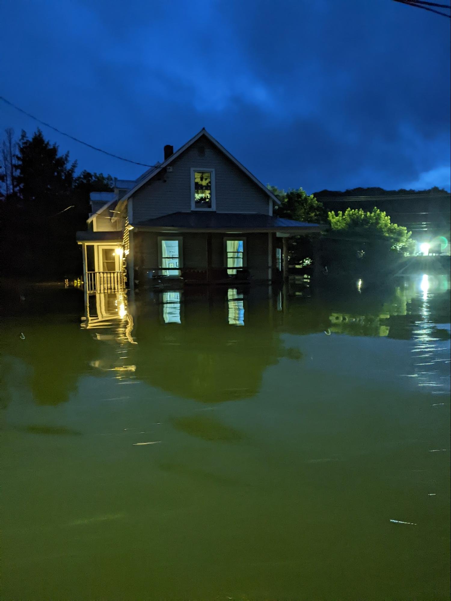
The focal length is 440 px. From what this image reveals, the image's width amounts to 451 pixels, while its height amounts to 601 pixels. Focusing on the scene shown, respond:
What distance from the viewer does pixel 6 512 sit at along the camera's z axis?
9.33 ft

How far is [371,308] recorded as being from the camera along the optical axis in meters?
10.8

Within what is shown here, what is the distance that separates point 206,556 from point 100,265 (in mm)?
22920

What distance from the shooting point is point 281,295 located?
586 inches

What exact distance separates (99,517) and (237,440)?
52.6 inches

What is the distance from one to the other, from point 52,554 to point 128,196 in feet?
53.6

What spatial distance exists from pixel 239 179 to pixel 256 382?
15232 mm

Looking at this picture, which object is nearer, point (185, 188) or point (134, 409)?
point (134, 409)

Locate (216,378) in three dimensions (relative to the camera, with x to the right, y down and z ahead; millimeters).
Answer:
(-104, 912, 5199)

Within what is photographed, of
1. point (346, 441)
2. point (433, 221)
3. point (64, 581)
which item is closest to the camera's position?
point (64, 581)

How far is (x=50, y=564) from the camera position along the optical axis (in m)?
2.46

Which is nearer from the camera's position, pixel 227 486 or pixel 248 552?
pixel 248 552

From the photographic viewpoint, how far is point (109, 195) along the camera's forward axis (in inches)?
1092

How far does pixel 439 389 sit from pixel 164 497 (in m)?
3.29

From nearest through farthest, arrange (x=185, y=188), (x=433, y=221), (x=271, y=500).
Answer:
1. (x=271, y=500)
2. (x=185, y=188)
3. (x=433, y=221)

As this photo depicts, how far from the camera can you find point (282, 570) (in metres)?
2.50

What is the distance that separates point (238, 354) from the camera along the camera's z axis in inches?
243

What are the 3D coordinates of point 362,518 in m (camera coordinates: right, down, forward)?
(0.91, 1.45, 2.95)

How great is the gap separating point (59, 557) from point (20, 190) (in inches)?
780

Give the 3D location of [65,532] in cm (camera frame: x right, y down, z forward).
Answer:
(-97, 141, 270)

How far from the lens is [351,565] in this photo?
258 centimetres

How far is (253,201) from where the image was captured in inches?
763

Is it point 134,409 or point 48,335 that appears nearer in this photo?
point 134,409
